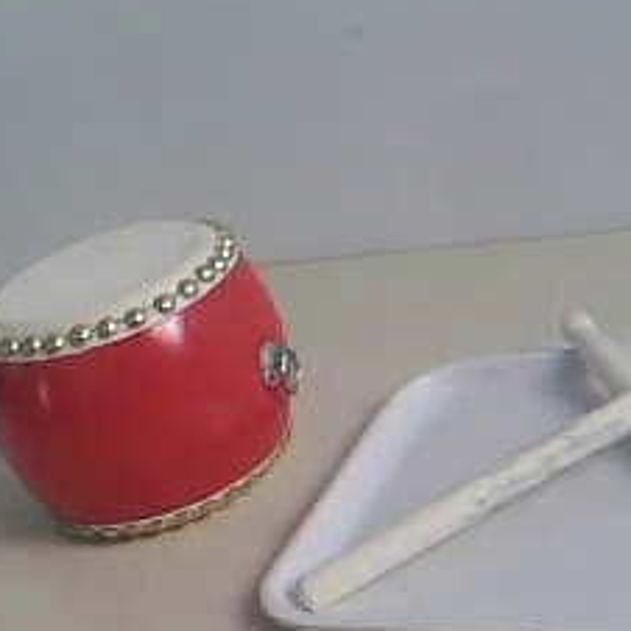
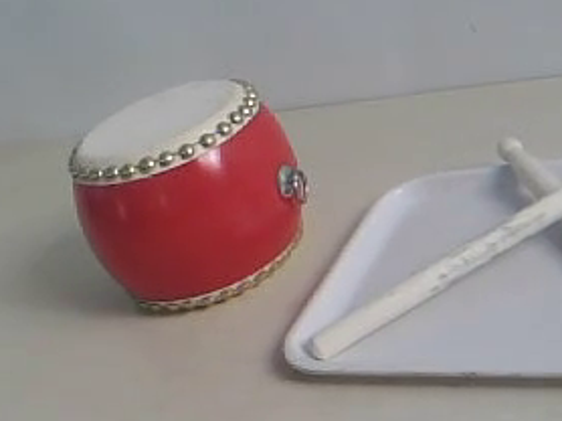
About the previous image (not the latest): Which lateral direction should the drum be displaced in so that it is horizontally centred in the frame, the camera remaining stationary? right
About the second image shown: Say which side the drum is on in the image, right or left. left
